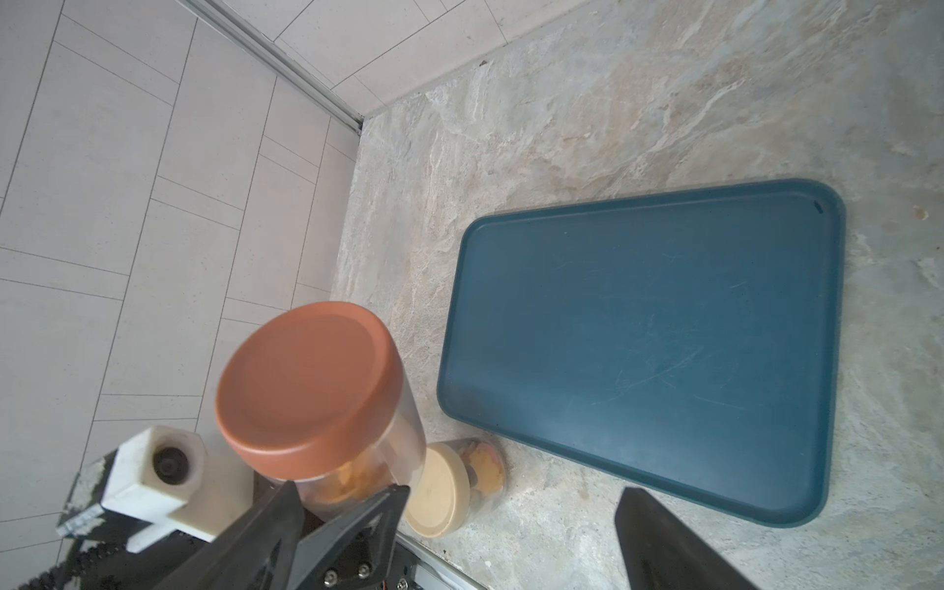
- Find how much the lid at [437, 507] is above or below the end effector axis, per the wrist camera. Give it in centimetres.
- down: 22.2cm
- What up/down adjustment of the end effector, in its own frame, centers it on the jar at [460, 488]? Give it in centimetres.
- down: 20.3cm
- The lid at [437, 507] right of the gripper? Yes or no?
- no
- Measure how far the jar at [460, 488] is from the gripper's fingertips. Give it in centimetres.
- about 25.8cm
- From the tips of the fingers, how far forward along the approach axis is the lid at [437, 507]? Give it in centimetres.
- about 15.3cm
